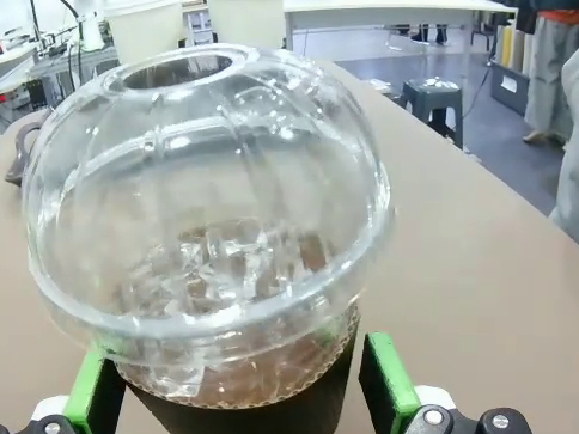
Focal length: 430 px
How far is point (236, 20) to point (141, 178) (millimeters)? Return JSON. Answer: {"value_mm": 544}
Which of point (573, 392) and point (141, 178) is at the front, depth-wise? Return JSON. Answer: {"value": "point (141, 178)"}
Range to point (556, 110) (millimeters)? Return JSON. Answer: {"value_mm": 2241}
